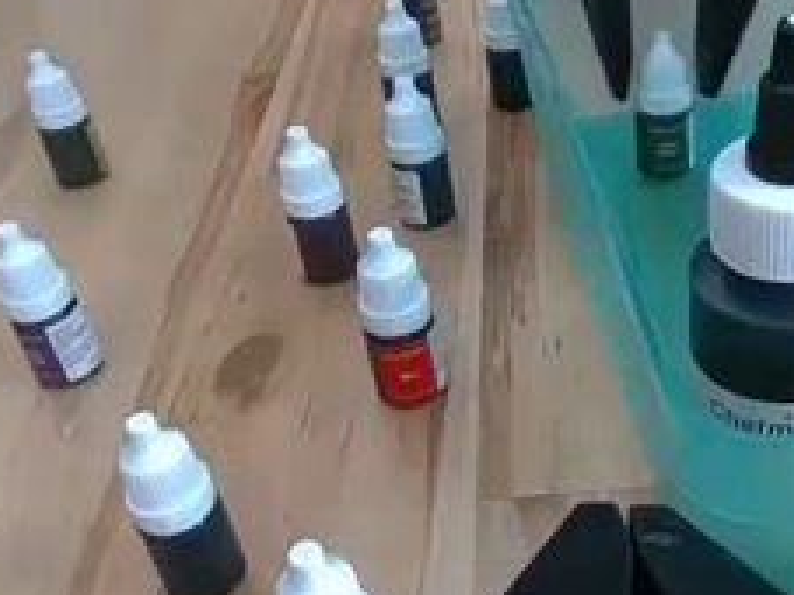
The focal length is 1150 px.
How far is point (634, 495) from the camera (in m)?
0.265
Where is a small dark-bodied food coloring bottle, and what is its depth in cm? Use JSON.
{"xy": [61, 344], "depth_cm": 31.2}
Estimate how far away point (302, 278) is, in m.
0.351
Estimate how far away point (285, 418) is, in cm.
29.9
